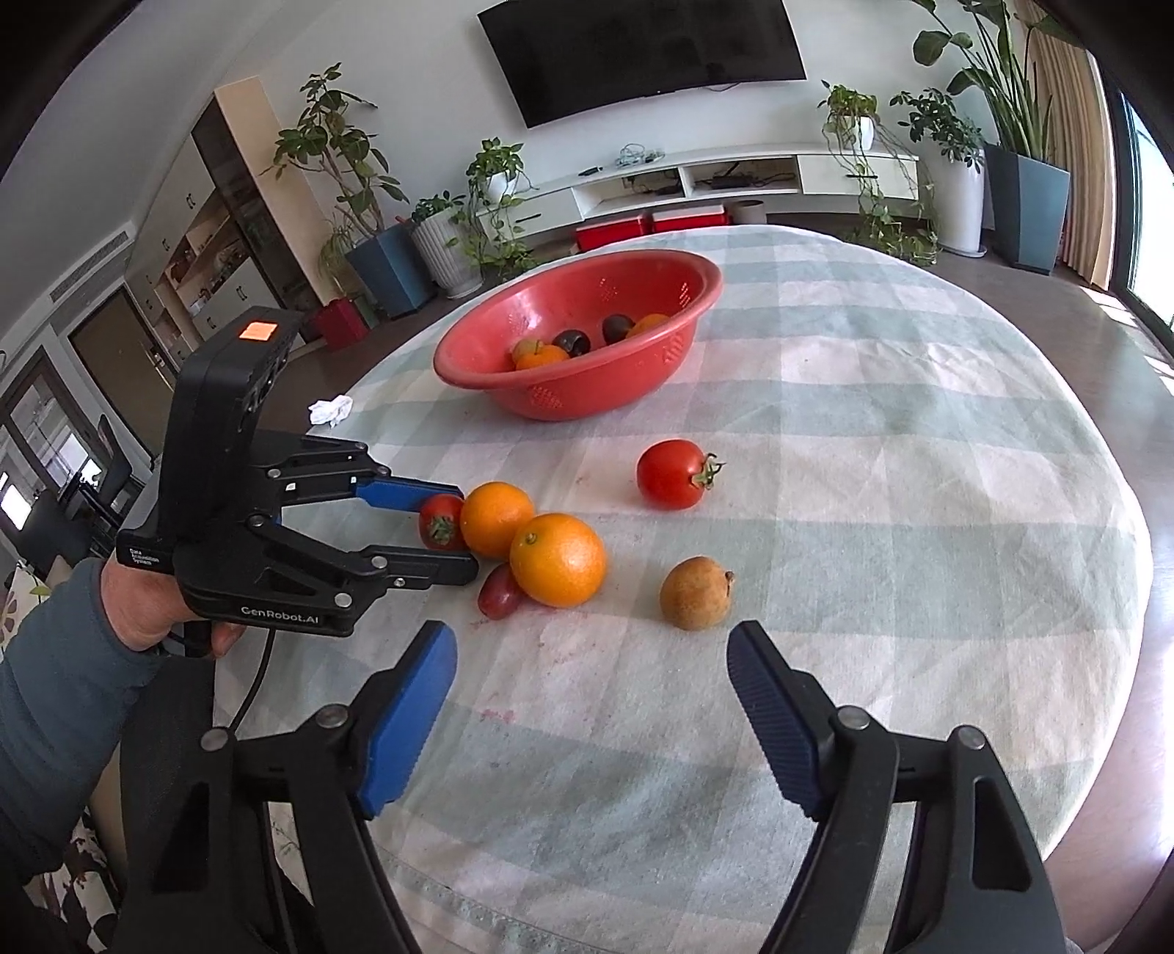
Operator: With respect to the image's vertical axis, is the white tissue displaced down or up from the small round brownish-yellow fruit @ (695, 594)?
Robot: Up
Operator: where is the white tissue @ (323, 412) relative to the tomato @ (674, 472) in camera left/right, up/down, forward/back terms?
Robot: 30.5 centimetres to the left, 8.3 centimetres up and 20.0 centimetres forward
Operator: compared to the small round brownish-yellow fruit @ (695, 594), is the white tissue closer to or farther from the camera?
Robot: Farther
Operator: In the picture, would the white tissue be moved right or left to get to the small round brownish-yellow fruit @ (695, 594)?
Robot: Right
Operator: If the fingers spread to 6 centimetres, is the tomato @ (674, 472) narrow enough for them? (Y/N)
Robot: Y
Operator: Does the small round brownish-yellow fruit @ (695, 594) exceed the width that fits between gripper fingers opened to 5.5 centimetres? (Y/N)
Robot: N
